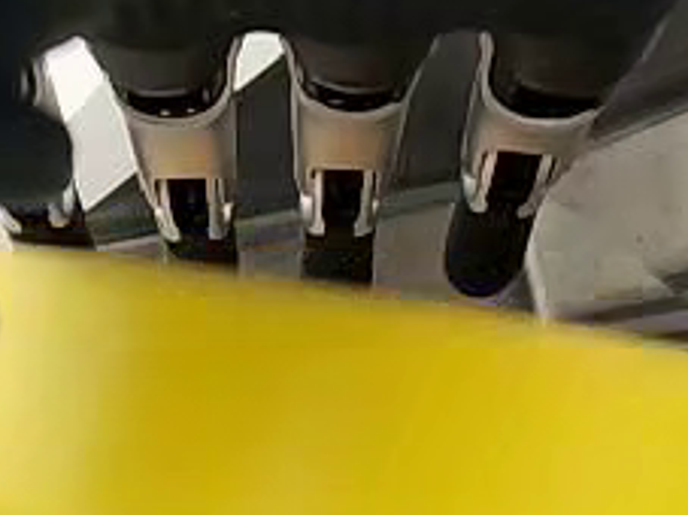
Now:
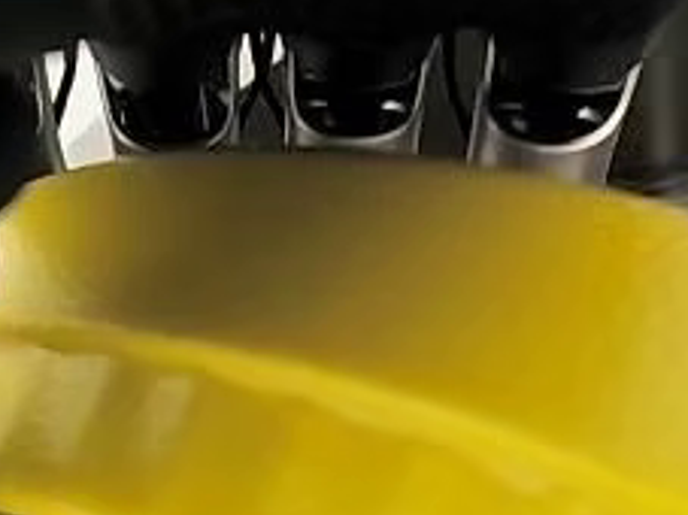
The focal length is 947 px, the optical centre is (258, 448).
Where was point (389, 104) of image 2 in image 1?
on the gripper
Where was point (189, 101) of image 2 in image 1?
on the gripper
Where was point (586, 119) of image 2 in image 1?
on the gripper
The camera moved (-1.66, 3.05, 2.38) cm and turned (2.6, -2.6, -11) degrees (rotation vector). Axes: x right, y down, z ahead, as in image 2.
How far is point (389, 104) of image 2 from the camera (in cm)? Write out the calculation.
In image 1: it moves with the camera, so can't triangulate
Estimated depth ≈ 13.7 cm
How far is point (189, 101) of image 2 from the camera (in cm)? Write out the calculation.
In image 1: it moves with the camera, so can't triangulate
Estimated depth ≈ 12.9 cm
